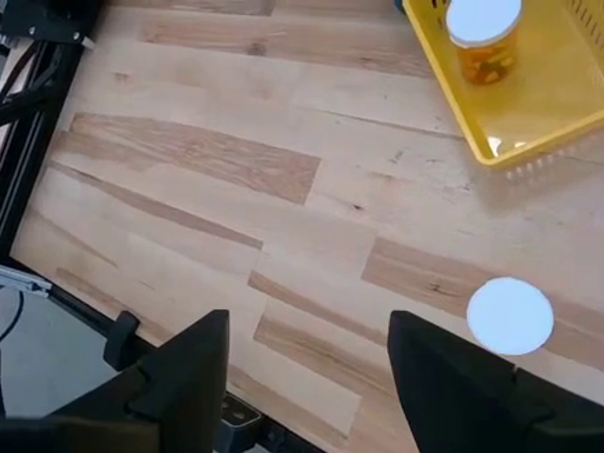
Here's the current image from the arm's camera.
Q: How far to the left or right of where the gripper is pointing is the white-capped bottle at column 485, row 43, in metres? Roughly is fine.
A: right by 0.13
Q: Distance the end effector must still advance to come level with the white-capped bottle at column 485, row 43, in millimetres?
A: 229
